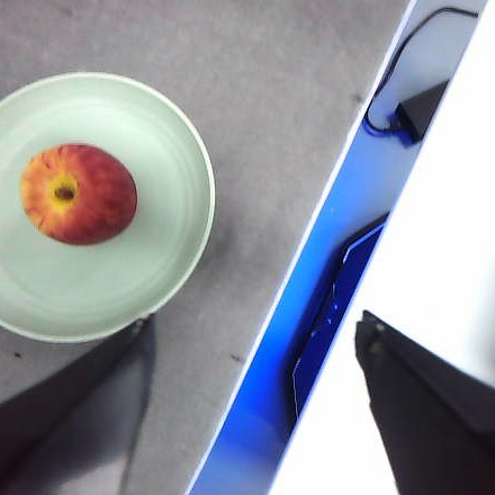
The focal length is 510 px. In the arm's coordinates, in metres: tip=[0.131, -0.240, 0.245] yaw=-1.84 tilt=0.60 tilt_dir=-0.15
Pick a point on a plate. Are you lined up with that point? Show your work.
Plate: pixel (24, 280)
Going straight down, the gripper lands at: (285, 342)
Offset right in the picture ≈ -0.190 m
Offset up in the picture ≈ 0.046 m
Picture right, in the arm's axes = (cos(yaw), sin(yaw)) = (cos(-1.84), sin(-1.84)) = (-0.266, -0.964)
Picture up, in the arm's axes = (-sin(yaw), cos(yaw)) = (0.964, -0.266)
Move = offset right · picture right + offset up · picture up = -0.190 · (-0.266, -0.964) + 0.046 · (0.964, -0.266) = (0.095, 0.171) m
Goal = tip + move = (0.131, -0.240) + (0.095, 0.171) = (0.226, -0.069) m
Distance to move = √(0.095² + 0.171²) = 0.196 m
Lined up (within 0.02 m)? 0.196 ≥ 0.02, so no
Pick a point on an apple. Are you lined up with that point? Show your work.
Apple: pixel (79, 195)
Going straight down, the gripper lands at: (285, 342)
Offset right in the picture ≈ -0.128 m
Offset up in the picture ≈ 0.092 m
Picture right, in the arm's axes = (cos(yaw), sin(yaw)) = (cos(-1.84), sin(-1.84)) = (-0.266, -0.964)
Picture up, in the arm's axes = (-sin(yaw), cos(yaw)) = (0.964, -0.266)
Move = offset right · picture right + offset up · picture up = -0.128 · (-0.266, -0.964) + 0.092 · (0.964, -0.266) = (0.123, 0.099) m
Goal = tip + move = (0.131, -0.240) + (0.123, 0.099) = (0.254, -0.141) m
Distance to move = √(0.123² + 0.099²) = 0.158 m
Lined up (within 0.02 m)? 0.158 ≥ 0.02, so no
